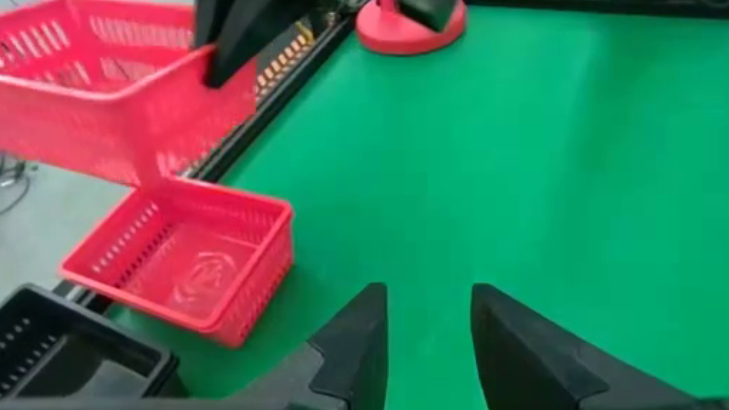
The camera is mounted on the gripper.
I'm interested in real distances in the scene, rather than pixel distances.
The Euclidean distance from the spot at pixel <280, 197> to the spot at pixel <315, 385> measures 408mm.
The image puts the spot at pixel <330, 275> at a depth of 384mm.
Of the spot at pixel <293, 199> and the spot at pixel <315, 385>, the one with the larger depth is the spot at pixel <293, 199>.
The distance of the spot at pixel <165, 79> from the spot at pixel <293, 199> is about 254mm.
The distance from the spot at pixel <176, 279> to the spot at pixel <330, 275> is 134mm.
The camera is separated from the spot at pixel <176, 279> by 399mm.
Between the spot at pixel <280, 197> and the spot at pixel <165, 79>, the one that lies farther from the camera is the spot at pixel <280, 197>.
